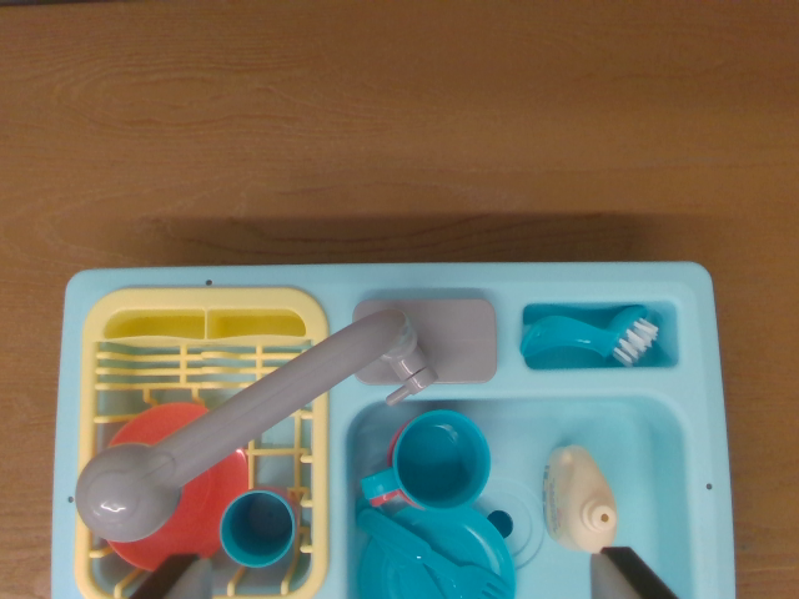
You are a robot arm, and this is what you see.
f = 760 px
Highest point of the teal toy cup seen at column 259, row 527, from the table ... 11.1 cm.
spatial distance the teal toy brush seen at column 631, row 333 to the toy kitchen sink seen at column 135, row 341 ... 29.9 cm.
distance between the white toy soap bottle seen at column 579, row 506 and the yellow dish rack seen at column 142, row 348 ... 27.9 cm.
